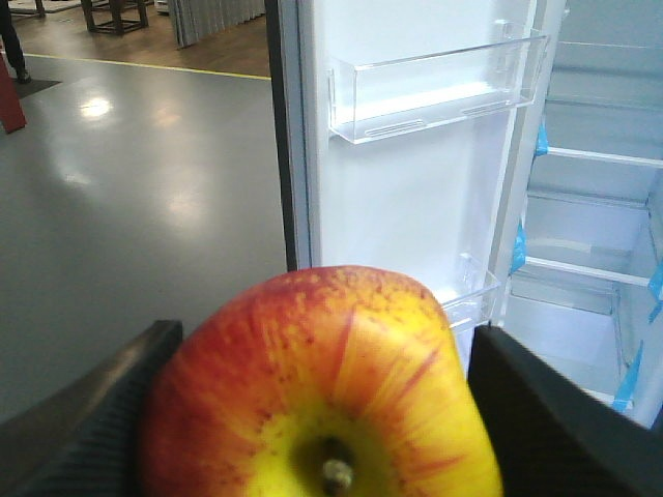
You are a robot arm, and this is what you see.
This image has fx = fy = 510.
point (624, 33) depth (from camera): 115.3 centimetres
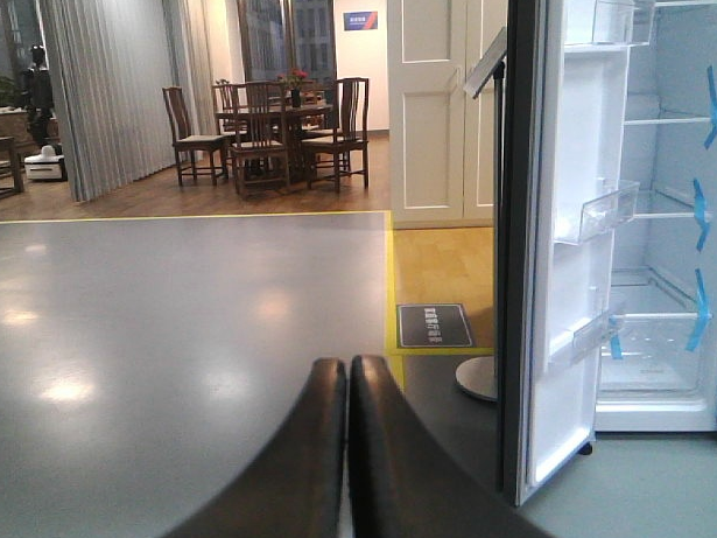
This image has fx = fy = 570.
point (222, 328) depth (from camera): 250.4 centimetres
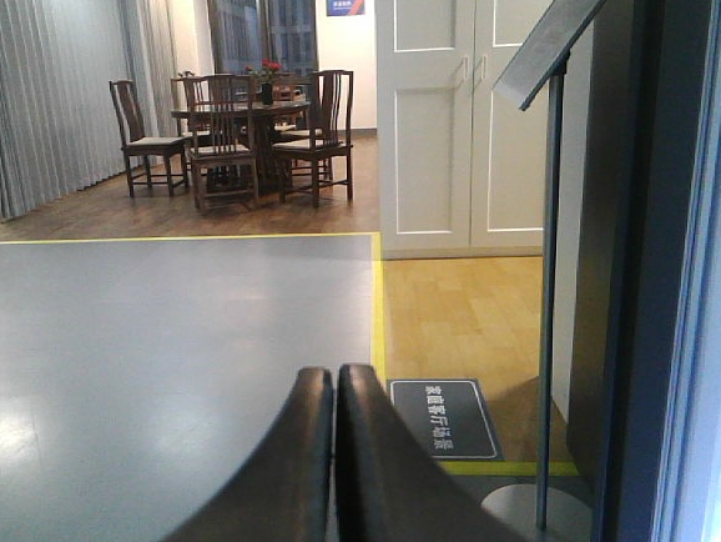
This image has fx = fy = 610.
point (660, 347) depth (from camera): 60.4 centimetres
